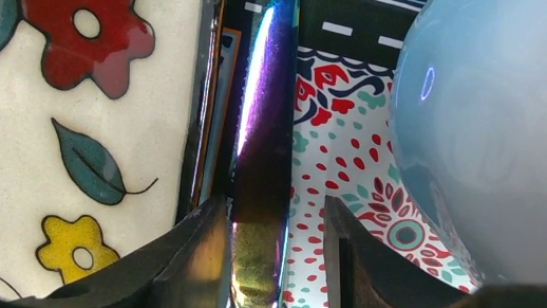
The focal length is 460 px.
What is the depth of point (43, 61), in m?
0.133
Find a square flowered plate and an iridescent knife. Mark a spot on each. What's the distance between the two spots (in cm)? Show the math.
Square flowered plate: at (34, 15), depth ≈ 12.7 cm
Iridescent knife: at (261, 171), depth ≈ 14.4 cm
Gap in the image plane ≈ 7.7 cm
Depth gap = 14.4 − 12.7 = 1.7 cm
Straight-line distance = √(gap in the image plane² + depth gap²) = √(7.7² + 1.7²) = 7.9 cm
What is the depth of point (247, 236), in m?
0.153
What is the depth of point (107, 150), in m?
0.140
